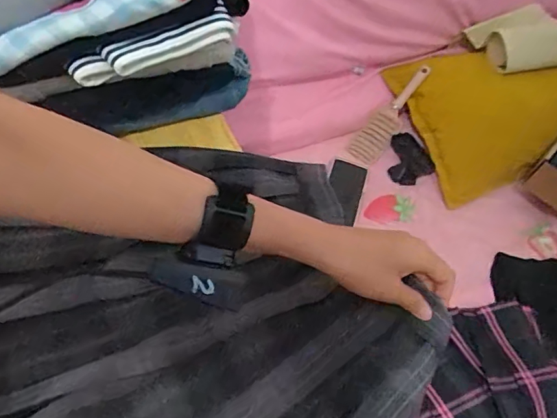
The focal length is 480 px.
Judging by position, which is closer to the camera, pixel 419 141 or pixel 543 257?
pixel 543 257

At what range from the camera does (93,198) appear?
0.299m

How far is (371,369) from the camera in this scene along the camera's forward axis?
39.4 centimetres

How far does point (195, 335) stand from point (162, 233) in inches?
5.74

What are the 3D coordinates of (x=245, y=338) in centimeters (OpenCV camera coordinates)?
(-2.9, 11.5, 43.0)

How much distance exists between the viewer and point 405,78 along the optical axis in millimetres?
1001

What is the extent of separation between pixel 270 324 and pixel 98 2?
0.344 m

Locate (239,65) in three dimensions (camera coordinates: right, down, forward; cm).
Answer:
(-5.1, -18.9, 63.5)

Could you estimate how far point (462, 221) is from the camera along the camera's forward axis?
35.34 inches

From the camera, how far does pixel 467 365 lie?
686 millimetres

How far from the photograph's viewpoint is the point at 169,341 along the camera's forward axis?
42.8 cm

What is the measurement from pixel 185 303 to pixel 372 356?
17.6cm

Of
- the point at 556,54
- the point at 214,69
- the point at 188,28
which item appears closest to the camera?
the point at 188,28

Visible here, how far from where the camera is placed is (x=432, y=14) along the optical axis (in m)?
1.006

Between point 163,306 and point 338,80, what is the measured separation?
68.1 centimetres

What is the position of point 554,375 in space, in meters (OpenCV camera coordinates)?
(0.395, 0.238, 0.693)

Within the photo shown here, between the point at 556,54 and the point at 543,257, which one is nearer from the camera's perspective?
the point at 543,257

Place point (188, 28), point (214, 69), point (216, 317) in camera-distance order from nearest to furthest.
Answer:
point (216, 317)
point (188, 28)
point (214, 69)

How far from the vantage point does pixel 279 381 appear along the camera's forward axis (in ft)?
1.313

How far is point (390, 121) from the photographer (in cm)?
101.0

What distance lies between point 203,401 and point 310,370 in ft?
0.296

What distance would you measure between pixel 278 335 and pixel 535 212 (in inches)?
26.00

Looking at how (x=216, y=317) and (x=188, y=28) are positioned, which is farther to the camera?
(x=188, y=28)
